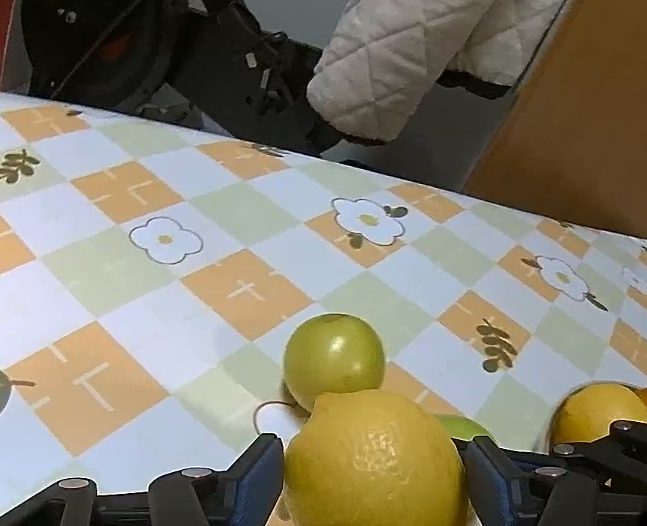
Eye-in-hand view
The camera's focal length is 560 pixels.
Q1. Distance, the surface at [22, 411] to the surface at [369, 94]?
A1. 26.5 in

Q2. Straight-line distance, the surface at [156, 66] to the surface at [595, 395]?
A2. 42.5 in

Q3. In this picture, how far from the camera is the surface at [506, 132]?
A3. 25.6 in

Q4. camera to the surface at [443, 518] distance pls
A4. 5.3 in

